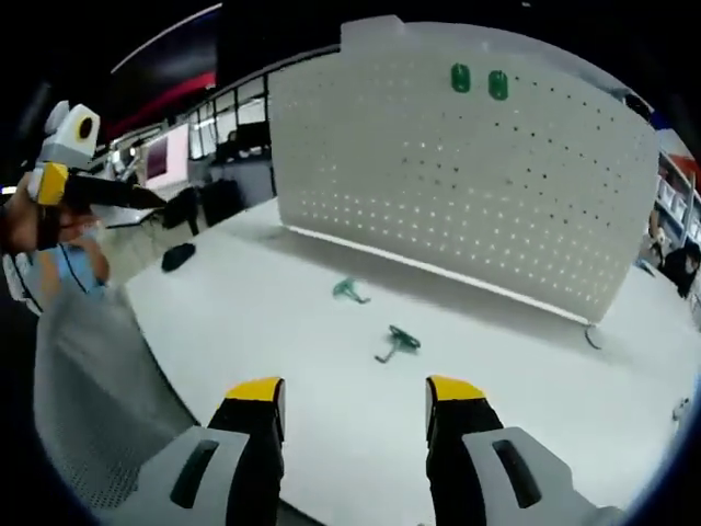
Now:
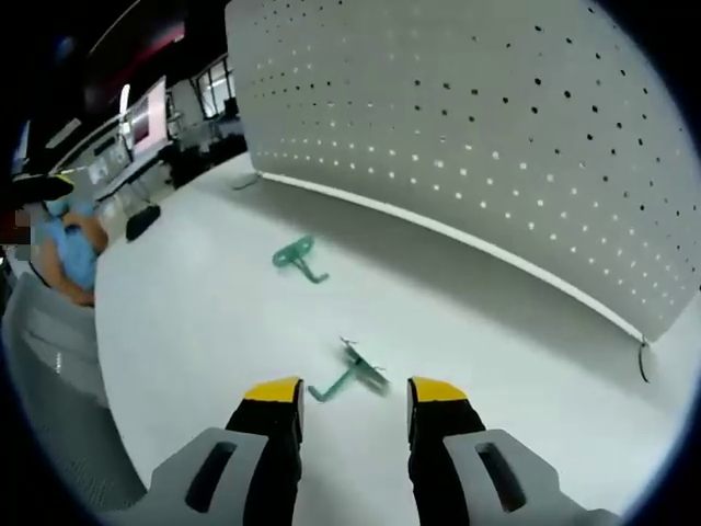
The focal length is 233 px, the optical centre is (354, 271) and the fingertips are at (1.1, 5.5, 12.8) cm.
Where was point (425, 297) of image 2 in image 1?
[434, 309]
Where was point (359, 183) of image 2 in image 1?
[371, 237]
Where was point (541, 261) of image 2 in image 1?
[510, 285]
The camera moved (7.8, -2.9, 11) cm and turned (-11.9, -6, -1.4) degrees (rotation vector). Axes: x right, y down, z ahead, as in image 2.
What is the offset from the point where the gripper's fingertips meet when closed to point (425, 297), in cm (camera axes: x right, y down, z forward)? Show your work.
Same point in image 1: (434, 309)
Lens distortion: small
Without the rotation = (434, 309) rotated by (11.9, 6, 1.4) degrees = (461, 263)
Parallax in x = 461 − 425 = 36 px
Pixels from centre = 461 − 354 = 107 px
Depth = (focal length × move right − pixels from centre × move ahead) ÷ parallax = (233 × 7.8 − 107 × 11) ÷ 36 = (1817.4 − 1177) ÷ 36 = 640.4 ÷ 36 = 17.8 cm
Right of the camera ≈ 5.6 cm
Down from the camera ≈ 2.0 cm
Offset = (right, down, depth) − fingertips = (5.6, 2.0, 17.8) − (1.1, 5.5, 12.8) = (4.5, -3.5, 5.0) cm
Between the fingers? no
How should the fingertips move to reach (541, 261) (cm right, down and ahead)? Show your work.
Same point in image 1: (510, 285)
Lens distortion: too large to triangulate
Estimated depth ≈ 17.8 cm
Right of the camera ≈ 18.8 cm
Down from the camera ≈ -1.0 cm
Offset = (right, down, depth) − fingertips = (18.8, -1.0, 17.8) − (1.1, 5.5, 12.8) = (17.7, -6.5, 5.0) cm
Between the fingers? no
